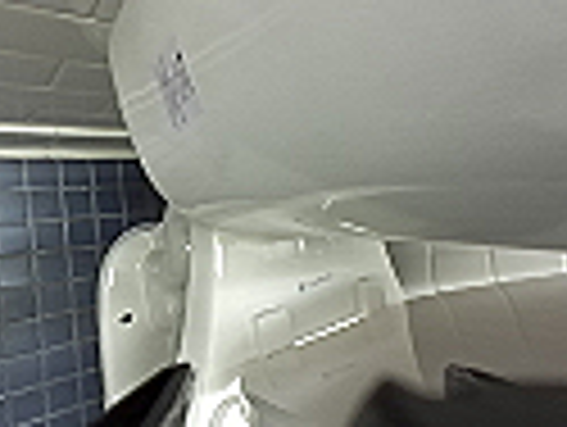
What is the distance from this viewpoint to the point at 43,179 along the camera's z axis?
2.173 ft

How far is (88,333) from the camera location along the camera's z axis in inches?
26.71

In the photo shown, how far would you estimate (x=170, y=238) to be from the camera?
65.6 centimetres

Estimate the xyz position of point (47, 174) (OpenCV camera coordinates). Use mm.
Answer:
(-407, -67, 667)

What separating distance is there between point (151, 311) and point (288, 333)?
1.288 feet

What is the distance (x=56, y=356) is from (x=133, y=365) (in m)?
0.128

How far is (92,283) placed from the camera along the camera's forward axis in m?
0.695

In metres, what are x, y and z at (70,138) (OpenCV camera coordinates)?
(-0.376, -0.132, 0.687)

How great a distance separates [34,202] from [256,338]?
49.3cm

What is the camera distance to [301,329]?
0.422 m

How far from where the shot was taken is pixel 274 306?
40.5 centimetres

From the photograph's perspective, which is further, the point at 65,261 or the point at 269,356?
the point at 65,261

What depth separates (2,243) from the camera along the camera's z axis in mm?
611

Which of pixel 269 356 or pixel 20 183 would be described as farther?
pixel 20 183

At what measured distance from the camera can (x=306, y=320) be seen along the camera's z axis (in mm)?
427

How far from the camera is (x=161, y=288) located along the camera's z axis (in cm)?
71.2

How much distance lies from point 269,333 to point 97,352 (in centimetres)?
44.6

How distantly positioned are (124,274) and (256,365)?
411 millimetres

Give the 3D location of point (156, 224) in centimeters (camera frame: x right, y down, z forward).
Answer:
(-25.0, 2.2, 77.7)

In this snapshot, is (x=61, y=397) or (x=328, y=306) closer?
(x=328, y=306)

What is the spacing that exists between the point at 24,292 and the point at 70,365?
146 millimetres
